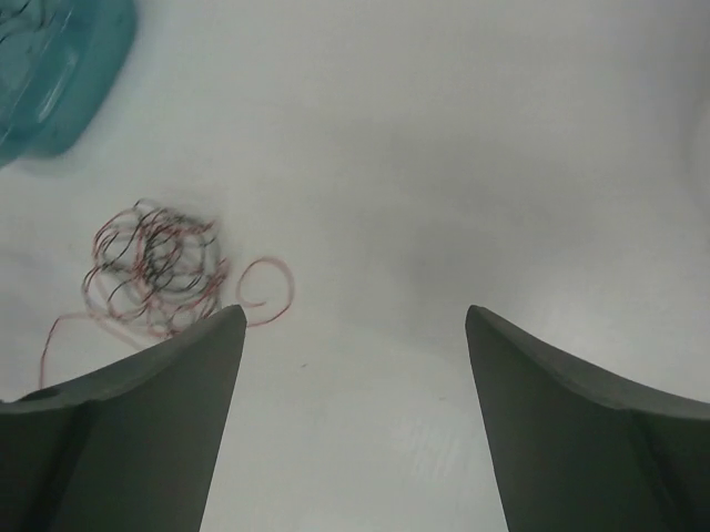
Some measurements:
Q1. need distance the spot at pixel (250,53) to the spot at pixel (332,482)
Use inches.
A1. 14.6 inches

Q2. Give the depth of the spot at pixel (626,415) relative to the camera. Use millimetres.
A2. 63 millimetres

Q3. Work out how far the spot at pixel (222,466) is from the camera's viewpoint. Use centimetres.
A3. 38.2 centimetres

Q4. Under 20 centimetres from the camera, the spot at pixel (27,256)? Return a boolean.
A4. False

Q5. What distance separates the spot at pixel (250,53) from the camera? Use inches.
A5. 14.7 inches

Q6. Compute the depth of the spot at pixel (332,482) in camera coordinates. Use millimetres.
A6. 354 millimetres

